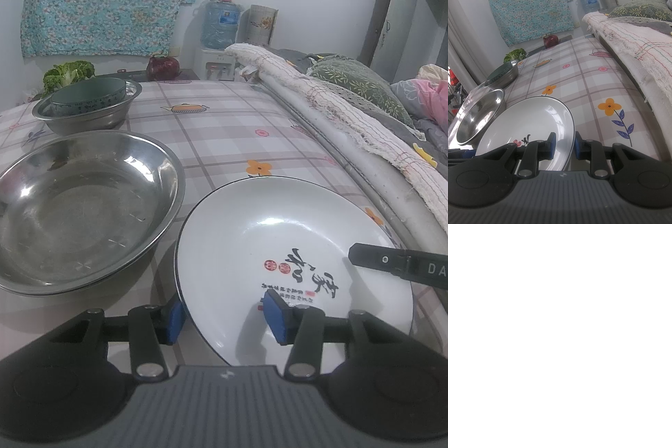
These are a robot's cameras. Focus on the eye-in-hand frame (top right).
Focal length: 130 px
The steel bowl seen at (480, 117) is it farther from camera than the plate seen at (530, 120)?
Yes

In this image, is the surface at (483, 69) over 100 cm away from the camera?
Yes

